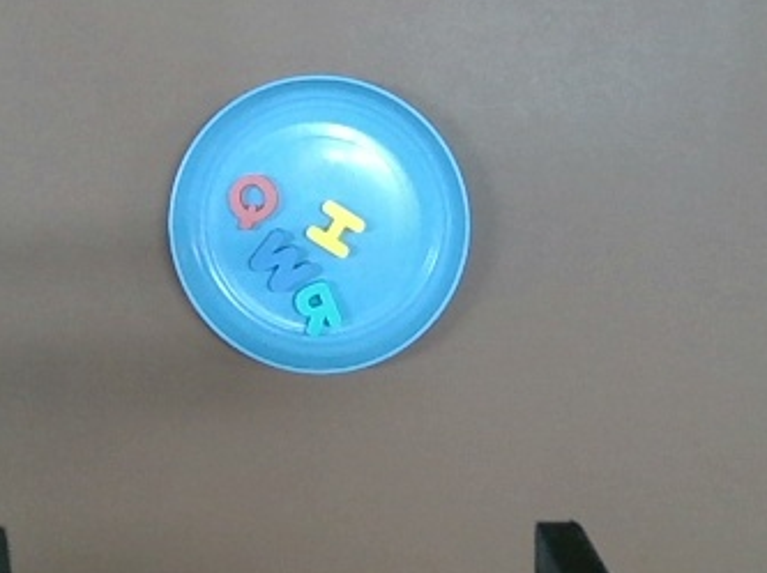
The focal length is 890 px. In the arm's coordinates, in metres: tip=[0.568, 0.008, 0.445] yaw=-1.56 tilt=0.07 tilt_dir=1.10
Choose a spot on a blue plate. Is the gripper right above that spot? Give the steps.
Blue plate: at (321, 226)
Spot straight below the gripper: (354, 247)
Gap right in the image ≈ -0.022 m
Gap up in the image ≈ 0.014 m
Image right, in the arm's axes = (cos(yaw), sin(yaw)) = (cos(-1.56), sin(-1.56)) = (0.011, -1.000)
Image up, in the arm's axes = (-sin(yaw), cos(yaw)) = (1.000, 0.011)
Move = gap right * image right + gap up * image up = -0.022 * (0.011, -1.000) + 0.014 * (1.000, 0.011) = (0.014, 0.022) m
Goal = tip + move = (0.568, 0.008) + (0.014, 0.022) = (0.582, 0.030) m
Length of the move = sqrt(0.014^2 + 0.022^2) = 0.026 m
Lined up (within 0.02 m)? 0.026 >= 0.02, so no
